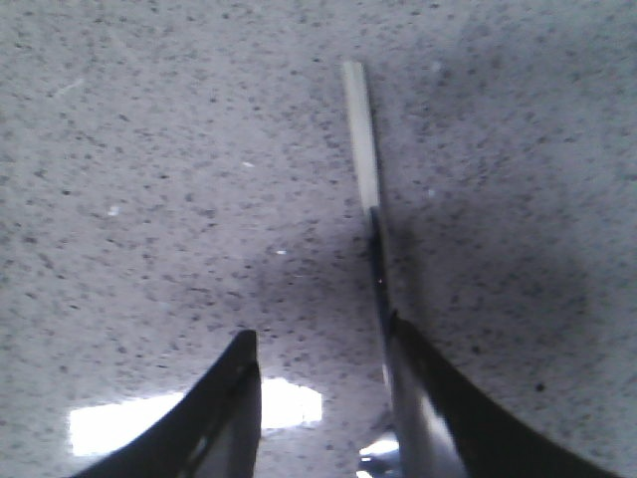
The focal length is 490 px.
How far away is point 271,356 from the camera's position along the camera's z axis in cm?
19.4

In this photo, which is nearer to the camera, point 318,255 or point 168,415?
point 168,415

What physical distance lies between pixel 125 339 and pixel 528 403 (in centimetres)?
15.8

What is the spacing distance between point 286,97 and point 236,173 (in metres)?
0.038

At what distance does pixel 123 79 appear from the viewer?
20.7 centimetres

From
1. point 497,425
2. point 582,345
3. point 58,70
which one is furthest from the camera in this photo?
point 58,70

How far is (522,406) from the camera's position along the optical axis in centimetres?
18.7

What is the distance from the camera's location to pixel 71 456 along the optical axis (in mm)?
195

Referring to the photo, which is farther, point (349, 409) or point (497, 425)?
point (349, 409)

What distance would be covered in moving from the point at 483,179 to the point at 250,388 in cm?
13.7

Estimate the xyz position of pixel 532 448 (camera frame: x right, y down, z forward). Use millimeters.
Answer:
(29, 29, 66)

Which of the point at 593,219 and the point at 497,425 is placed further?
the point at 593,219

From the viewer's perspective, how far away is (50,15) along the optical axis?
21.1 cm

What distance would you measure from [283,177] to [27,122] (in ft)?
0.362

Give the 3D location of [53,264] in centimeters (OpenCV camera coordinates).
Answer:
(-10.7, 1.5, 20.2)

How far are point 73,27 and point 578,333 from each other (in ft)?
0.786

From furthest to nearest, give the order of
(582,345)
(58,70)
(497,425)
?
1. (58,70)
2. (582,345)
3. (497,425)

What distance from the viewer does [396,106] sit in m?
0.199

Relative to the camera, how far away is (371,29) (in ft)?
0.664

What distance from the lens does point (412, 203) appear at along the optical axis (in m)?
0.196

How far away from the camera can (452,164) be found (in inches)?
7.72

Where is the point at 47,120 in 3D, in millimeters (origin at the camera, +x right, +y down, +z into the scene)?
(-112, -45, 207)

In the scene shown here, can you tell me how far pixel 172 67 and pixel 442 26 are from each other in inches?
4.42
